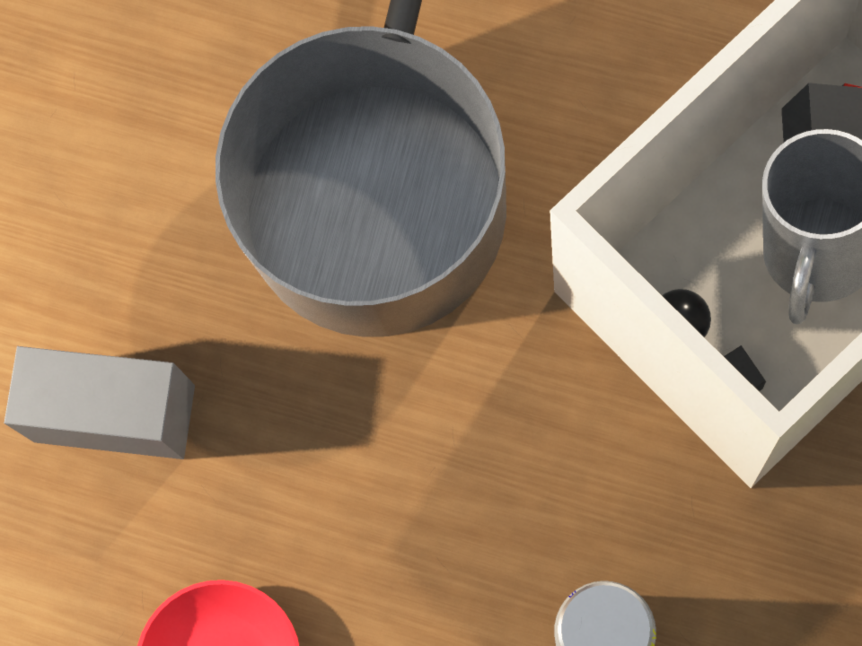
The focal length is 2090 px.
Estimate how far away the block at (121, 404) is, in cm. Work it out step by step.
Physical span ≈ 13.2 cm
Endpoints: (9, 392), (190, 412)
Apparent span = sqrt((190 - 9)^2 + (412 - 392)^2) = 182 px
Distance = focal length * physical span / apparent span = 2090 * 13.2 / 182 = 151.6 cm
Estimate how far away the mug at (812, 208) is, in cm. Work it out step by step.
Physical span ≈ 11.5 cm
Endpoints: (812, 130), (812, 301)
Apparent span = 301 - 130 = 171 px
Distance = focal length * physical span / apparent span = 2090 * 11.5 / 171 = 140.6 cm
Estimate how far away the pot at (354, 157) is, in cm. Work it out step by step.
Physical span ≈ 22.2 cm
Endpoints: (288, 46), (448, 313)
Apparent span = sqrt((448 - 288)^2 + (313 - 46)^2) = 311 px
Distance = focal length * physical span / apparent span = 2090 * 22.2 / 311 = 149.2 cm
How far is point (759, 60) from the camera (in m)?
1.377
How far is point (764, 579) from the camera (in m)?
1.468
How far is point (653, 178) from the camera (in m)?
1.415
